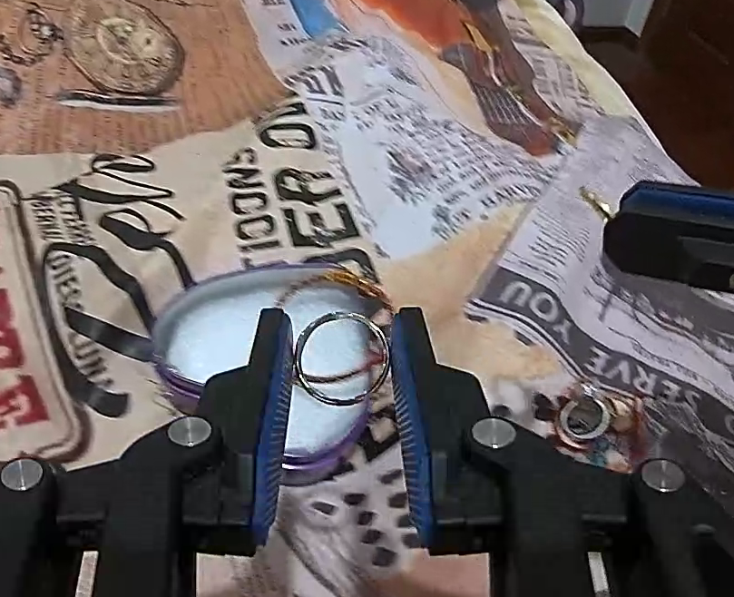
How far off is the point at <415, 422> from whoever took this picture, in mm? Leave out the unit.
91
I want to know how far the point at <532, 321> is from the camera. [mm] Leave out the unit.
262
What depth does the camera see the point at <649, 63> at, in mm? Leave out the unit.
1920
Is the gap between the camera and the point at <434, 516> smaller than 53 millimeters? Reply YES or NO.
NO
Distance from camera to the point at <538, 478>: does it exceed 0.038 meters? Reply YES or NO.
YES
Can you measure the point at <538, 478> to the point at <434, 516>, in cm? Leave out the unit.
1.6
